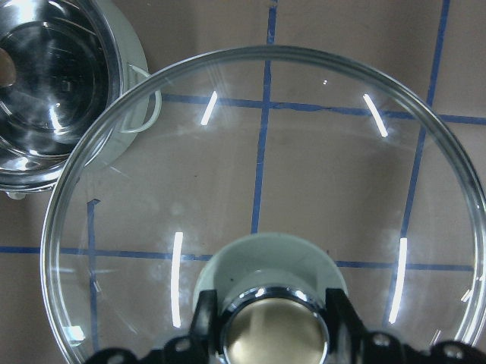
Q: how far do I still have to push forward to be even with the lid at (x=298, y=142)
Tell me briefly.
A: That'd be 360 millimeters.
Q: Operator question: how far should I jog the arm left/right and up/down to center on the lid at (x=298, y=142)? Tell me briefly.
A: Correction is 64 millimeters to the right and 76 millimeters up.
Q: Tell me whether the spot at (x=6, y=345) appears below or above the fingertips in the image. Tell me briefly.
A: The spot at (x=6, y=345) appears below the fingertips in the image.
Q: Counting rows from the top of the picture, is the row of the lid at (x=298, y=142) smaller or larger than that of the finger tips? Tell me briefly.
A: The row number is smaller for the lid at (x=298, y=142).
